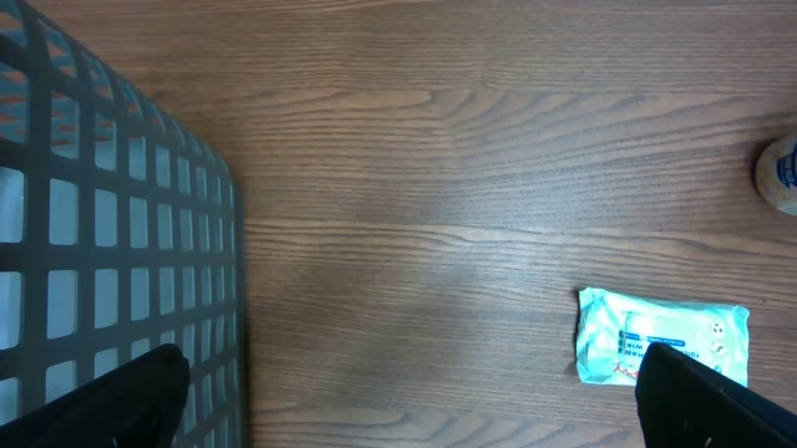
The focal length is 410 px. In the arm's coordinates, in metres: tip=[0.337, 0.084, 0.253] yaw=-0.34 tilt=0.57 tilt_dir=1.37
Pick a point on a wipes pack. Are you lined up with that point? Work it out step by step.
Wipes pack: pixel (627, 321)
Going straight down, the gripper lands at: (425, 297)
Gap right in the picture ≈ 0.158 m
Gap up in the picture ≈ -0.015 m
Picture right, in the arm's axes = (cos(yaw), sin(yaw)) = (cos(-0.34), sin(-0.34)) = (0.943, -0.333)
Picture up, in the arm's axes = (-sin(yaw), cos(yaw)) = (0.333, 0.943)
Move = gap right × picture right + gap up × picture up = 0.158 × (0.943, -0.333) + (-0.015) × (0.333, 0.943) = (0.144, -0.067) m
Target = tip + move = (0.337, 0.084) + (0.144, -0.067) = (0.481, 0.017) m
Length of the move = √(0.144² + (-0.067)²) = 0.159 m
Lined up (within 0.02 m)? 0.159 ≥ 0.02, so no
